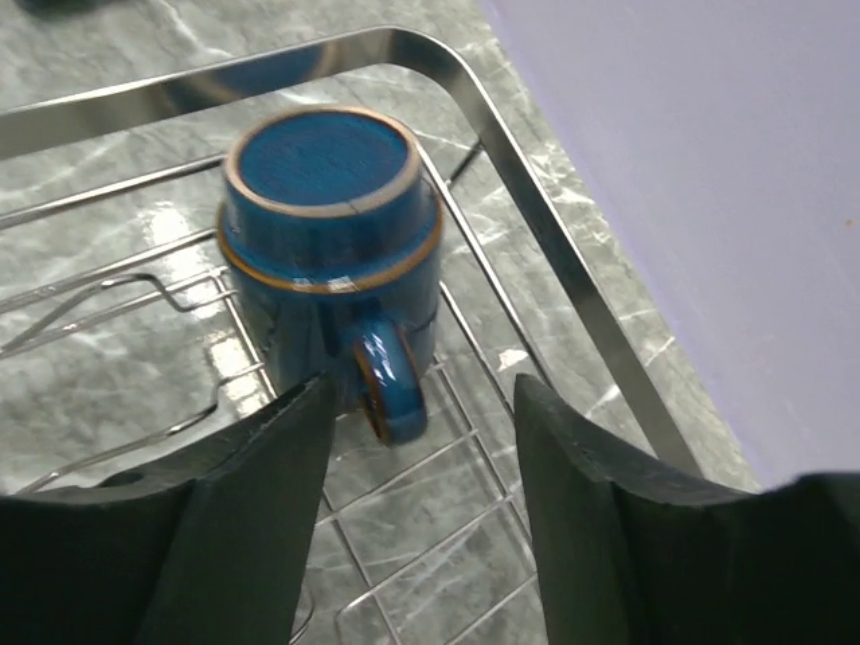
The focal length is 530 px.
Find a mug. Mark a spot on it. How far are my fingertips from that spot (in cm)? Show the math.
Where the fingertips would meet: pixel (421, 385), depth: about 14.9 cm
Mug: pixel (332, 214), depth: about 12.4 cm
Ahead = object depth - fingertip depth = 12.4 - 14.9 = -2.5 cm
Right of the fingertips: about -2.0 cm
Down from the fingertips: about -4.3 cm
Total distance = sqrt(ahead^2 + right^2 + down^2) = sqrt((-2.5)^2 + (-2.0)^2 + (-4.3)^2) = 5.4 cm
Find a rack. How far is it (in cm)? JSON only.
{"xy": [34, 128], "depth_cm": 11.9}
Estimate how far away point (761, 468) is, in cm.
27.2
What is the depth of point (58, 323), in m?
0.202
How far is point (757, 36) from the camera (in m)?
0.192
